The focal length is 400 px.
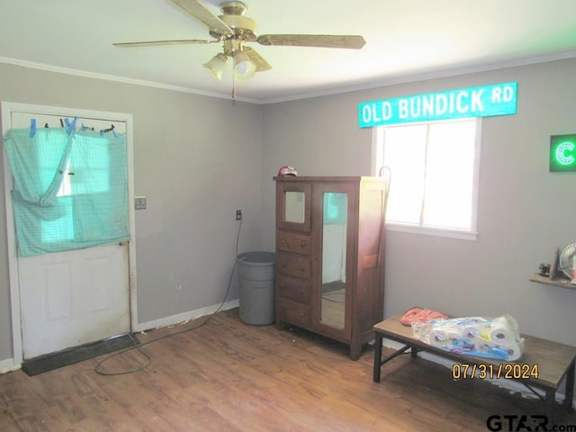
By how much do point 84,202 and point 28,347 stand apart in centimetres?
122

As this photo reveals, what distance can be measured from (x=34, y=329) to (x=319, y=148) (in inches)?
116

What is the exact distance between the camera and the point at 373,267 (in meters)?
3.38

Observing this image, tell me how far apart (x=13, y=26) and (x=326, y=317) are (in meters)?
2.96

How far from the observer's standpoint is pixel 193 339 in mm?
3662

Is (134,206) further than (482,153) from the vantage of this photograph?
Yes

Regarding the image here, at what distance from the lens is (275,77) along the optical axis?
3.39 metres

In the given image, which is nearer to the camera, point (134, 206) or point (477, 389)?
point (477, 389)

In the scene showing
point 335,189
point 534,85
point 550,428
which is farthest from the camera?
point 335,189

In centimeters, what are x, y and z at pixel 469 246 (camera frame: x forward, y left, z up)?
(305, -139, -23)

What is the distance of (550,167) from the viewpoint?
2.65 meters

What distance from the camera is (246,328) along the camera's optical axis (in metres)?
3.94

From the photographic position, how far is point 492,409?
8.59ft

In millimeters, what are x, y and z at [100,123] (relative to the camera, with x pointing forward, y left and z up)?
(3412, 1603, 788)

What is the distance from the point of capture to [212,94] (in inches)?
161

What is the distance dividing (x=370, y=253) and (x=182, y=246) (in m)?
1.89

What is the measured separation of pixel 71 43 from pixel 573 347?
148 inches

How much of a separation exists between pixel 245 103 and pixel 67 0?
2.63 m

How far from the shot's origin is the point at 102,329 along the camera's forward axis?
3.57 metres

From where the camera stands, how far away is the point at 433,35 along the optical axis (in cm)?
229

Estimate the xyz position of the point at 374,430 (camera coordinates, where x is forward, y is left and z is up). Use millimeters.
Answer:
(2393, -520, -1286)

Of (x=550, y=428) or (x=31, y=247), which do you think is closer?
(x=550, y=428)

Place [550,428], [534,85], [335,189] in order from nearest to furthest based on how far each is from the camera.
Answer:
[550,428]
[534,85]
[335,189]
